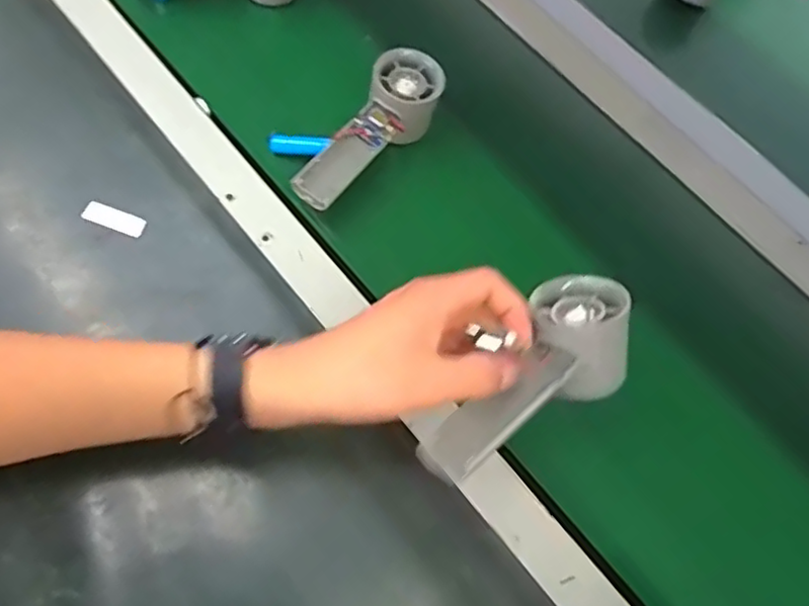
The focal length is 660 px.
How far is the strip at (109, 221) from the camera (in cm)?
49.8
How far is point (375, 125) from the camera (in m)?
0.505
